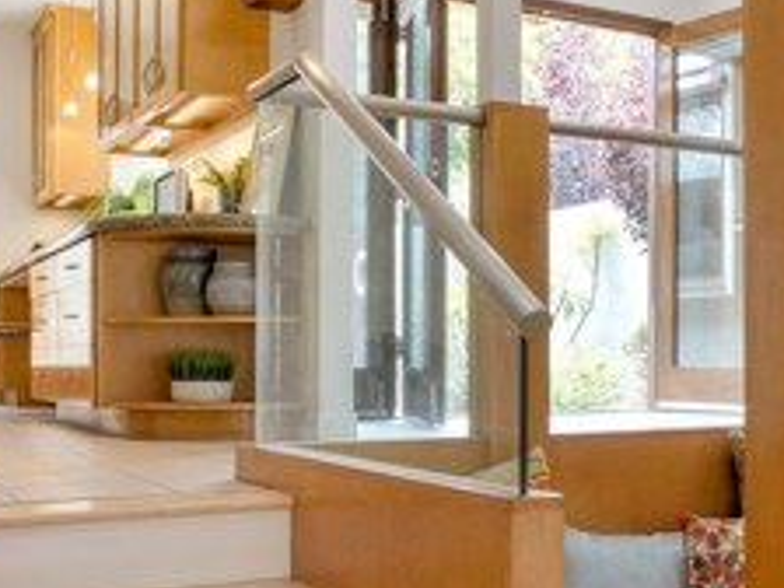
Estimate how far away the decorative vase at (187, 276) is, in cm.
472.3
